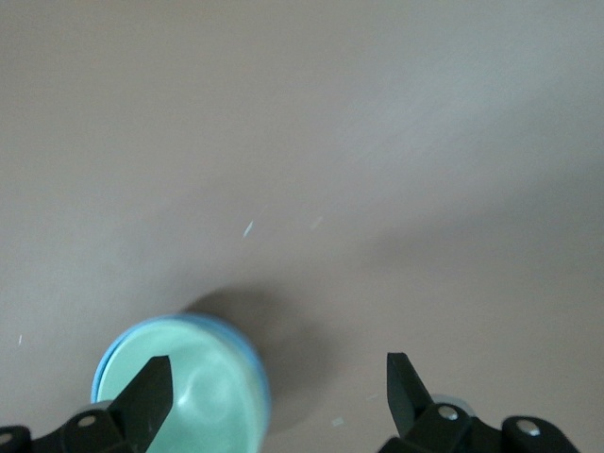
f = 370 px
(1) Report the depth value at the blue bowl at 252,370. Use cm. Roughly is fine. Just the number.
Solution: 28
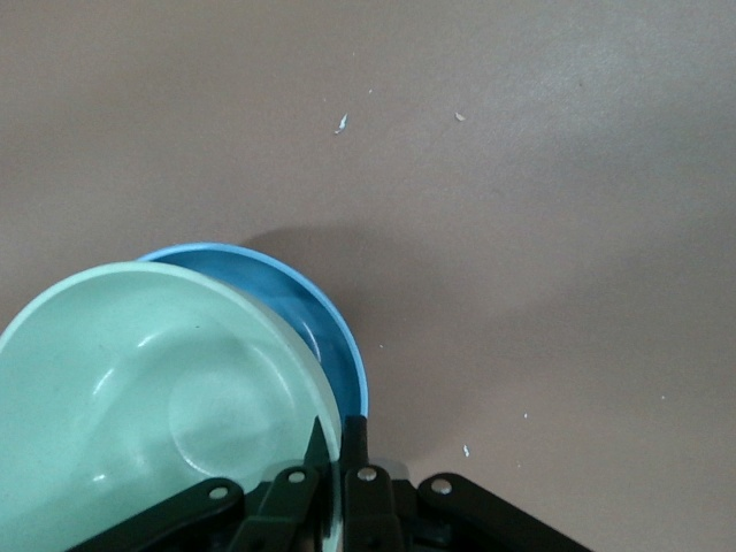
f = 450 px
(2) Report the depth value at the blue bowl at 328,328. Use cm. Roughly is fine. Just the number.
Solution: 20
